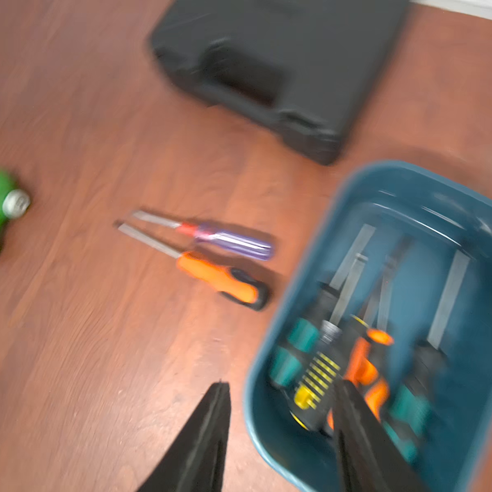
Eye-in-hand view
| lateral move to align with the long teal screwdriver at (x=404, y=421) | right 9.5 centimeters |
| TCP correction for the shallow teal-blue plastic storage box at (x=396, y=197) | right 10.6 centimeters / up 0.4 centimeters |
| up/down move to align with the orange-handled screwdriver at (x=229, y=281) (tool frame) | down 6.0 centimeters |
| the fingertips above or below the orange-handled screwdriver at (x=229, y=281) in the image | below |
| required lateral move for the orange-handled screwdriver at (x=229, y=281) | left |
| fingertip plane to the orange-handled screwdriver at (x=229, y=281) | 15.9 centimeters |
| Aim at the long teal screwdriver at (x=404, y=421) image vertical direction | down |
